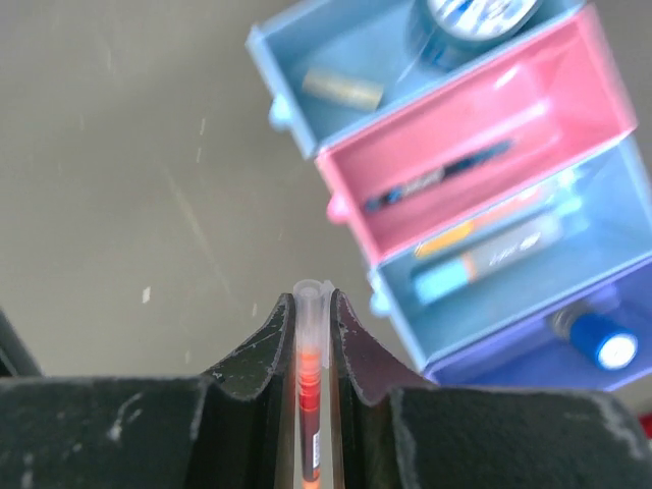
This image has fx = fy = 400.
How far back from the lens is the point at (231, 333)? 13.0 in
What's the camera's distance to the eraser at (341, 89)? 10.7 in
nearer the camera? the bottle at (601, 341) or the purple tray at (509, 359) The bottle
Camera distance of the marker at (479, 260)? 11.6 in
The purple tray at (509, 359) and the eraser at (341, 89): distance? 9.9 in
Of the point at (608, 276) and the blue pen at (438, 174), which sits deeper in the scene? The blue pen at (438, 174)
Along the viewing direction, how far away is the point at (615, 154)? 9.3 in
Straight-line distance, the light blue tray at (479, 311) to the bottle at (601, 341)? 3.1 in
